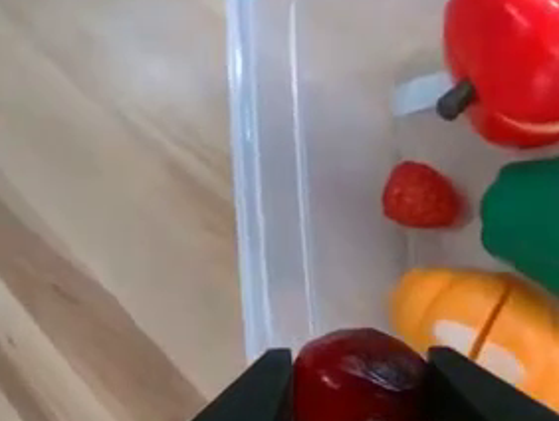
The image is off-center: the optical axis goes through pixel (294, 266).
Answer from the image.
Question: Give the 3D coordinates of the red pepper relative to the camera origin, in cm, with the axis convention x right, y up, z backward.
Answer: [6.5, 6.5, -17.5]

